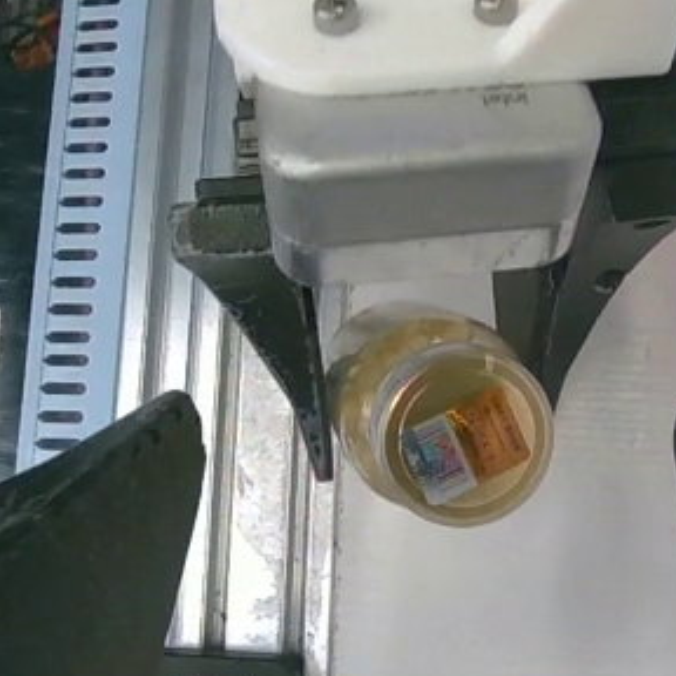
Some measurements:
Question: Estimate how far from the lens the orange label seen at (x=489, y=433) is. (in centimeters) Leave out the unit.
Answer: 20.0

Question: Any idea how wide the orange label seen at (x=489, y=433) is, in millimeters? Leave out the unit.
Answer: 13

